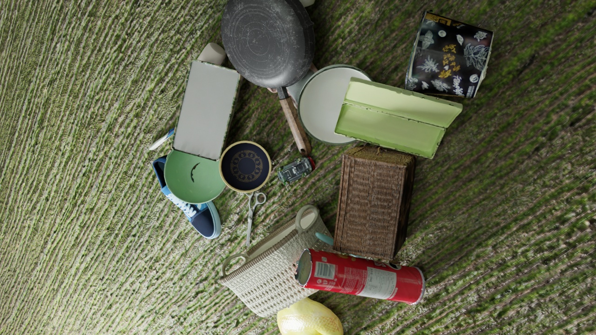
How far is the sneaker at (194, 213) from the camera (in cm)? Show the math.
Opposite edges: (153, 160), (220, 233)
Real size parallel to the image plane: about 24.1 cm
Size in pixels = sqrt((220 - 153)^2 + (233 - 160)^2) = 99 px
Focal length: about 430 px
Depth = focal length * real size / size in pixels = 430 * 24.1 / 99 = 104.7 cm
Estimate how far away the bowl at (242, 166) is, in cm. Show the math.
Opposite edges: (219, 166), (271, 166)
Real size parallel to the image plane: about 11.7 cm
Size in pixels = 271 - 219 = 52 px
Depth = focal length * real size / size in pixels = 430 * 11.7 / 52 = 96.8 cm
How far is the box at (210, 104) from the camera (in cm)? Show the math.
Opposite edges: (217, 64), (196, 155)
Real size parallel to the image plane: about 20.3 cm
Size in pixels = sqrt((217 - 196)^2 + (155 - 64)^2) = 93 px
Depth = focal length * real size / size in pixels = 430 * 20.3 / 93 = 93.9 cm
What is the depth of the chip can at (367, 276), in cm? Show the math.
Opposite edges: (295, 267), (424, 288)
Real size parallel to the image plane: about 23.8 cm
Size in pixels = sqrt((424 - 295)^2 + (288 - 267)^2) = 131 px
Depth = focal length * real size / size in pixels = 430 * 23.8 / 131 = 78.1 cm
